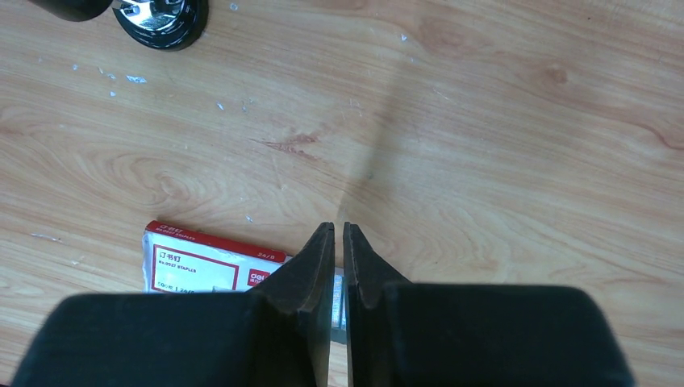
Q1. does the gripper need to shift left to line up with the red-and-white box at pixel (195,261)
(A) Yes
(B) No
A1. (A) Yes

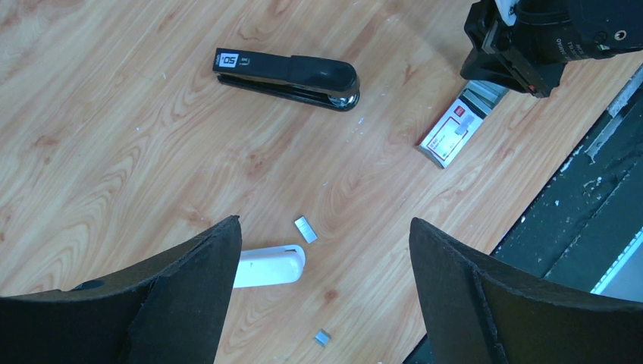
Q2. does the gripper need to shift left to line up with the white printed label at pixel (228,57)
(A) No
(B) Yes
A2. (B) Yes

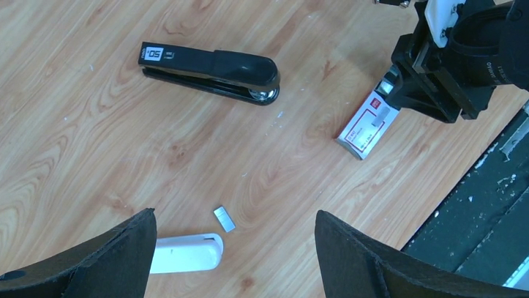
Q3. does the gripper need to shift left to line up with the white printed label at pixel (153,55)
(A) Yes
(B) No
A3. (A) Yes

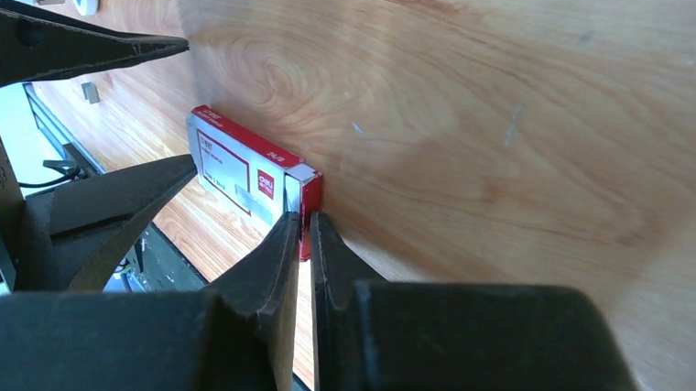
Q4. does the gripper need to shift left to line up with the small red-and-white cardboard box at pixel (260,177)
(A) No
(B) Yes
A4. (B) Yes

